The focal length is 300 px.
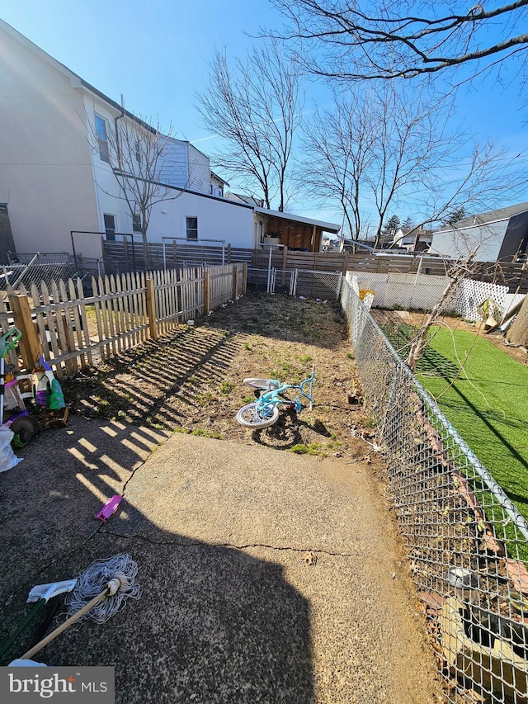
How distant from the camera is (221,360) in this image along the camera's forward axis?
20.0ft

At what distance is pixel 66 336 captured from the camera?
4.71 meters

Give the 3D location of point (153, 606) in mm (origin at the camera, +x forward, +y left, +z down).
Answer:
(1917, 706, 1616)

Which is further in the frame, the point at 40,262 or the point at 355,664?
the point at 40,262

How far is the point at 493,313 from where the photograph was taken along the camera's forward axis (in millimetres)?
9938

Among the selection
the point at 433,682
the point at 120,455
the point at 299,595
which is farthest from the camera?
the point at 120,455

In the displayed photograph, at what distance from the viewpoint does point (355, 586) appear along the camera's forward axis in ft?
6.98

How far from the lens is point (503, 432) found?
4.20m

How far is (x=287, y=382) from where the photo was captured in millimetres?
5270

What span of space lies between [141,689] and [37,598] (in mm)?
874

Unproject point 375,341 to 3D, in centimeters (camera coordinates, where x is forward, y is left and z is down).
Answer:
(446, -165, -16)

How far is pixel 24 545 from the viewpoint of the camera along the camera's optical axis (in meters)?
2.24

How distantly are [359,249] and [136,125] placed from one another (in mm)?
17245

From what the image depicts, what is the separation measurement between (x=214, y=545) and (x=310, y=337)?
6.30 meters

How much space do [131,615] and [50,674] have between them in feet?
1.38

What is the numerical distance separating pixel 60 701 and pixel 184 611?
0.66 meters

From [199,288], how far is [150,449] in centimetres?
642

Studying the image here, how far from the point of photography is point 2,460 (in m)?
2.91

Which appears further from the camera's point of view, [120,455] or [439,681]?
[120,455]

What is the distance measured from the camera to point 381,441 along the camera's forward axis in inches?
142

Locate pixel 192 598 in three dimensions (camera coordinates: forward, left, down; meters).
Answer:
(1.97, 0.47, 1.61)

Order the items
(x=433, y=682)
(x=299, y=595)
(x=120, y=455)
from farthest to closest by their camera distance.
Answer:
1. (x=120, y=455)
2. (x=299, y=595)
3. (x=433, y=682)

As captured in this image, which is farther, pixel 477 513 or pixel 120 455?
pixel 120 455
